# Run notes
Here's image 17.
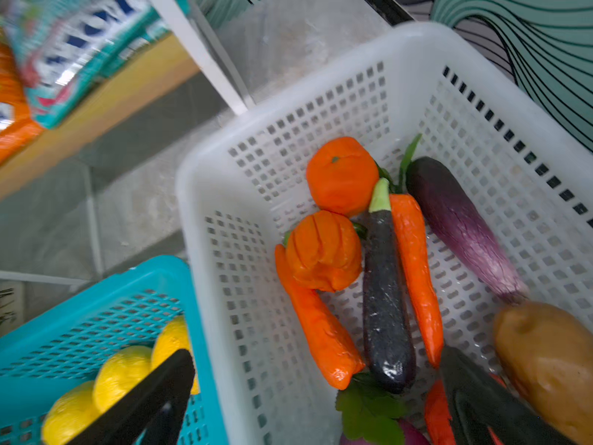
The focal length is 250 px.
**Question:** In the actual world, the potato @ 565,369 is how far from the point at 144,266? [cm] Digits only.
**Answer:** 30.3

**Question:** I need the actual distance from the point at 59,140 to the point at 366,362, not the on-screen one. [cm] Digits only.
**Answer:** 28.2

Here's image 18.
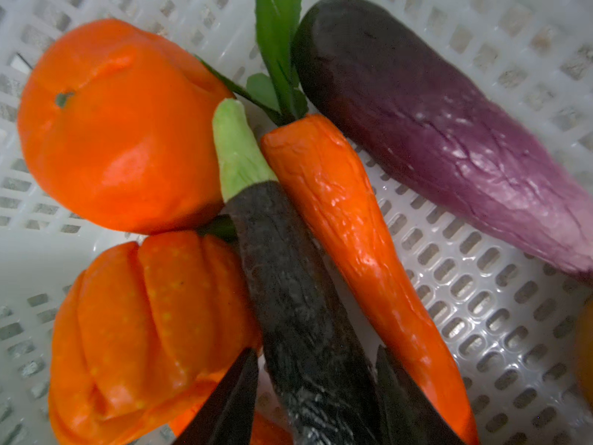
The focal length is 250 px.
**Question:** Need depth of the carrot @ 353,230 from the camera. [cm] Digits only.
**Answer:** 8.9

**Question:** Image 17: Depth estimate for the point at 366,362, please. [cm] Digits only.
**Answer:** 20.4

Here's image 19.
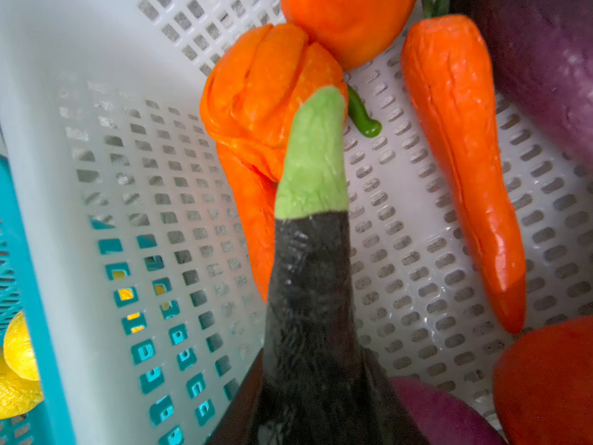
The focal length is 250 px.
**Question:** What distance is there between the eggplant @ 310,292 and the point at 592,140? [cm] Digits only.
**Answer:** 13.3

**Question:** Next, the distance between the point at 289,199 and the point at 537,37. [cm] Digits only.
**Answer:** 12.1

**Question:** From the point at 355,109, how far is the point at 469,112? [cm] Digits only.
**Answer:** 6.1

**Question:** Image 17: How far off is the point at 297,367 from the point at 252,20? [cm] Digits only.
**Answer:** 50.7

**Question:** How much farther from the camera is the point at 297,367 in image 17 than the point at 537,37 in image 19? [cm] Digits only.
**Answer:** 12.0

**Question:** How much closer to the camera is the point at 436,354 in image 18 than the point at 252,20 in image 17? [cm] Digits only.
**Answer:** 35.3

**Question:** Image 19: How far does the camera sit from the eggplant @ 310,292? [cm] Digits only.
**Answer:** 6.8

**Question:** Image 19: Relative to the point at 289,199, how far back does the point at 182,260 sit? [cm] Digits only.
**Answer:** 5.5

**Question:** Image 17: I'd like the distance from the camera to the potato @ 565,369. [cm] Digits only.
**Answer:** 14.8

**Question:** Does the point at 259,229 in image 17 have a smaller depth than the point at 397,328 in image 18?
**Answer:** Nope

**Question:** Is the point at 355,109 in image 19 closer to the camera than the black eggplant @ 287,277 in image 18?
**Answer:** Nope

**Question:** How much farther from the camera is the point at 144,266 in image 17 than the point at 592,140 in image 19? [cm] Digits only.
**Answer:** 11.4

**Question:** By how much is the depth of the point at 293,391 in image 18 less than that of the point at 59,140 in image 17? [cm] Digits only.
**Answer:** 11.8

